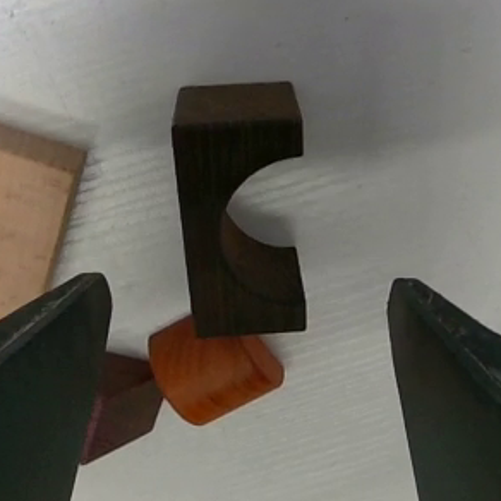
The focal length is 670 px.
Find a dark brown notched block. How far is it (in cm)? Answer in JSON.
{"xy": [232, 129], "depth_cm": 15.1}
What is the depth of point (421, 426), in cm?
11.8
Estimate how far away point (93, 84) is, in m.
0.173
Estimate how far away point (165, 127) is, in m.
0.179
